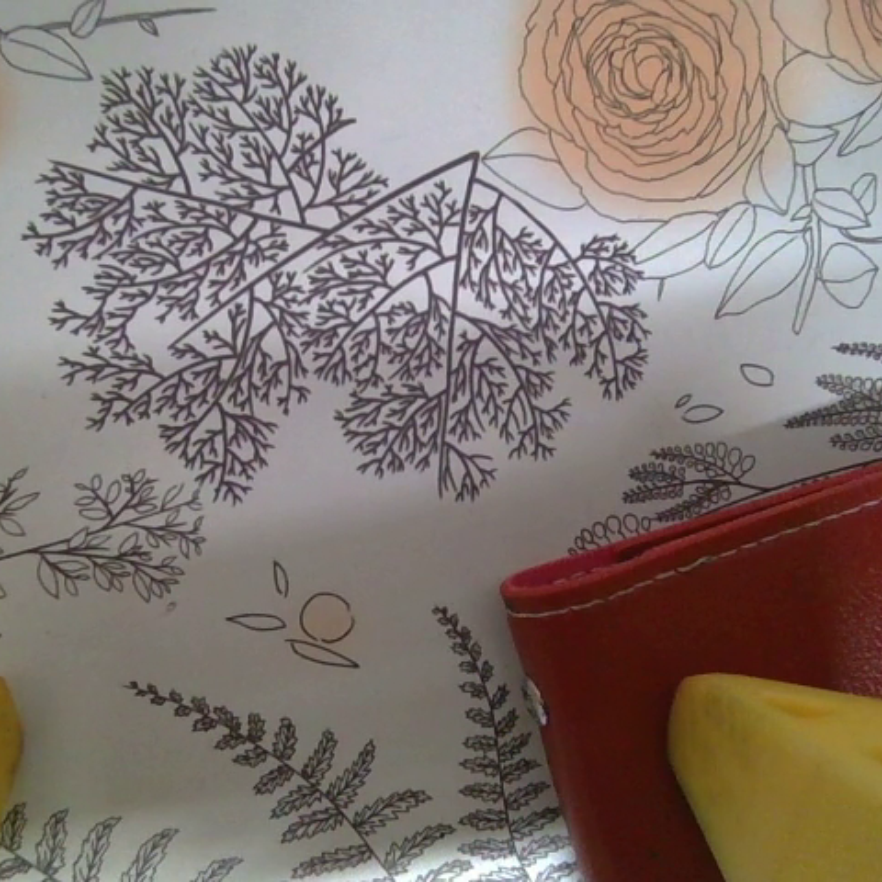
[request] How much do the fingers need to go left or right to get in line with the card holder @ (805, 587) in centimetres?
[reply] 5.7 to the right
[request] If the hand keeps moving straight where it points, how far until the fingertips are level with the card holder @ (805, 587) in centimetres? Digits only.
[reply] 0.6
